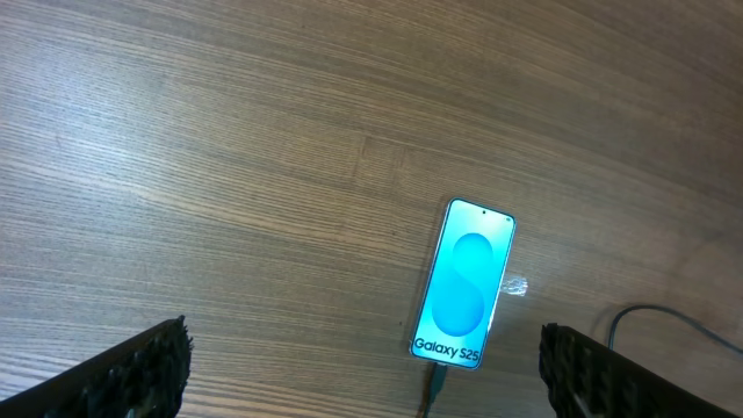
- L/R offset to the phone located at 478,228: Right by 98 mm
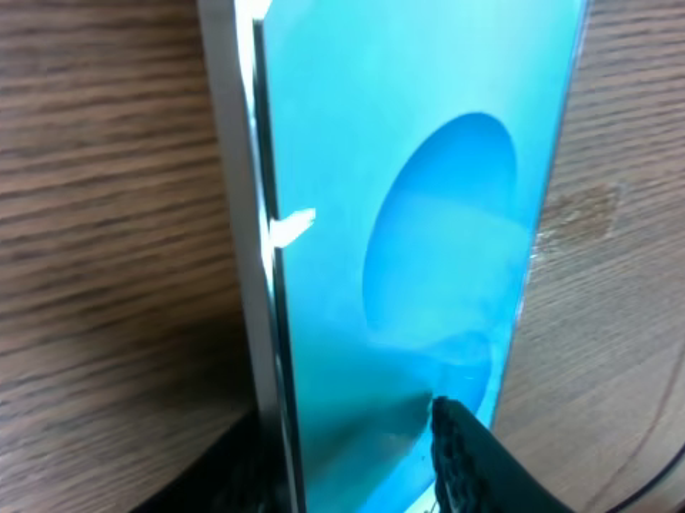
- L/R offset to the phone located at 390,97: Right by 4 mm
